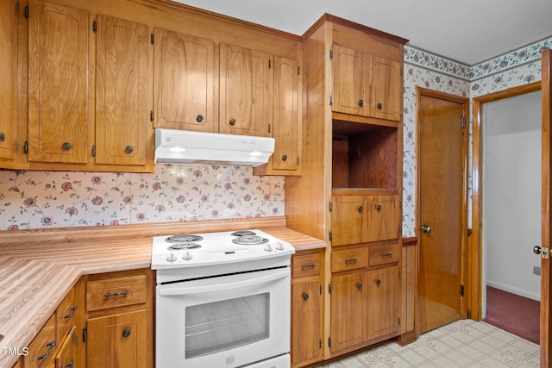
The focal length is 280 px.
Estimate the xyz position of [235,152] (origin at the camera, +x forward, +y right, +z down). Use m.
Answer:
(1.90, -0.27, -0.21)

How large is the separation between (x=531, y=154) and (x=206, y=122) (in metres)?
3.62

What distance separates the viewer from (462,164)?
9.02ft

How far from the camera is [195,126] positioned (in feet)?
6.20

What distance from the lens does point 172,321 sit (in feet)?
4.89

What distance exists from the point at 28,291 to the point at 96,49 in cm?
133

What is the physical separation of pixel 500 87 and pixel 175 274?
3099mm

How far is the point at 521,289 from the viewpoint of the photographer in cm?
333

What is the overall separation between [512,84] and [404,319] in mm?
2242

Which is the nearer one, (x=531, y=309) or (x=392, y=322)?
(x=392, y=322)

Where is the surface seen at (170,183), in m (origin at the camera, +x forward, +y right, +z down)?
(2.12, -0.79, -0.01)

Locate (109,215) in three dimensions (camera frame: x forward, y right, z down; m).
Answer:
(1.94, -1.14, 0.22)

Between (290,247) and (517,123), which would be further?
(517,123)

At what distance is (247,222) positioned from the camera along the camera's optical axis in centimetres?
235

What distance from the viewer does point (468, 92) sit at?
2.81 meters

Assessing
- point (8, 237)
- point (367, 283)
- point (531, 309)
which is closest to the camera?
point (8, 237)

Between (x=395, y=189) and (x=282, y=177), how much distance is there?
94 centimetres

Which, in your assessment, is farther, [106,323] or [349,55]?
[349,55]

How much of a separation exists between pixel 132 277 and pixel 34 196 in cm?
91

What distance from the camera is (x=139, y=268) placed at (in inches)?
57.5

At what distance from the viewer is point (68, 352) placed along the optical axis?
120 cm

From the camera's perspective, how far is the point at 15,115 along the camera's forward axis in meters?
1.47

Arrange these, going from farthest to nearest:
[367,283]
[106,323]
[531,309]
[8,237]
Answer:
[531,309] > [367,283] > [8,237] > [106,323]
